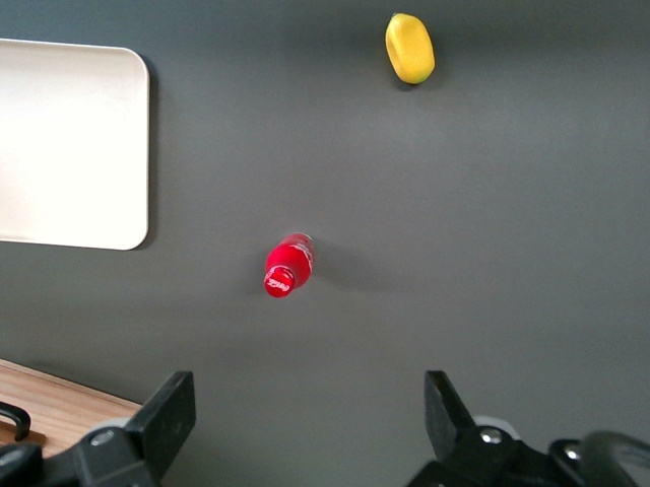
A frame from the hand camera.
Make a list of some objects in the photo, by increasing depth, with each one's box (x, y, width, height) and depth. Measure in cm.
- red bottle: [264, 233, 51, 65]; 39.0 cm
- yellow mango: [385, 13, 50, 71]; 46.1 cm
- wooden tray: [0, 360, 140, 98]; 50.3 cm
- white tray: [0, 40, 149, 210]; 51.4 cm

